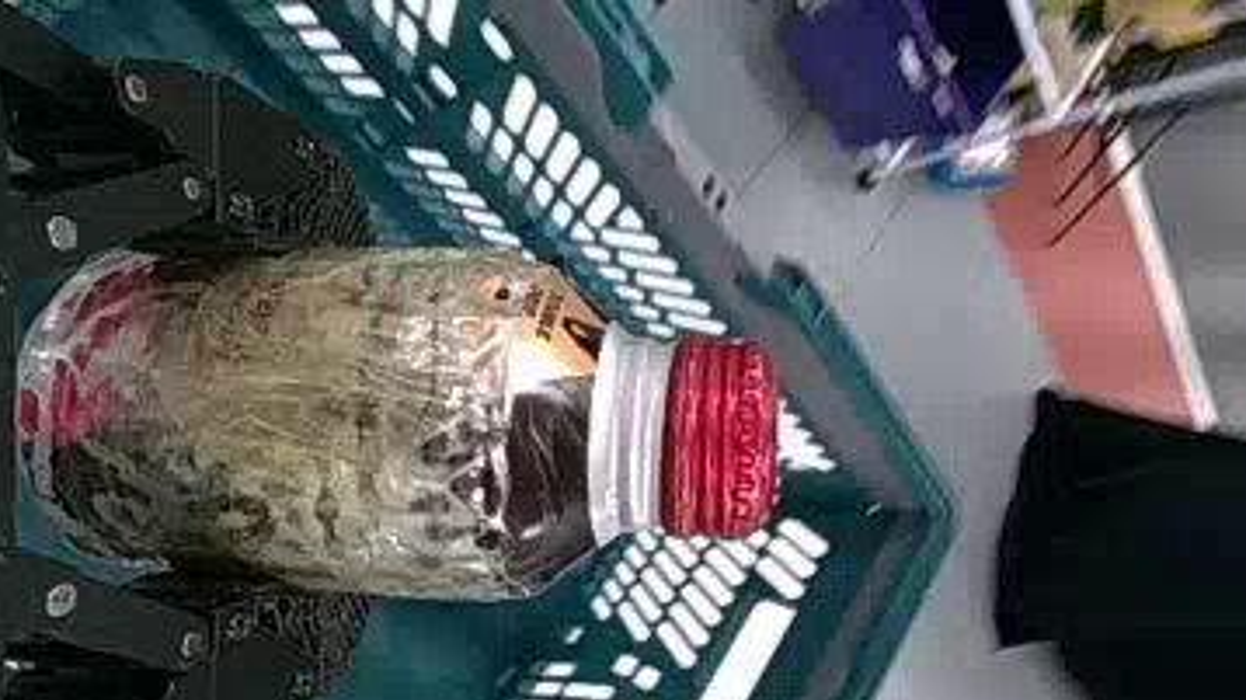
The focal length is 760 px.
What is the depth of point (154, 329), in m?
0.15
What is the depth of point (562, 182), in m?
0.34
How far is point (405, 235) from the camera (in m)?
0.44
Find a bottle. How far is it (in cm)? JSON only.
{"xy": [374, 423], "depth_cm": 13.2}
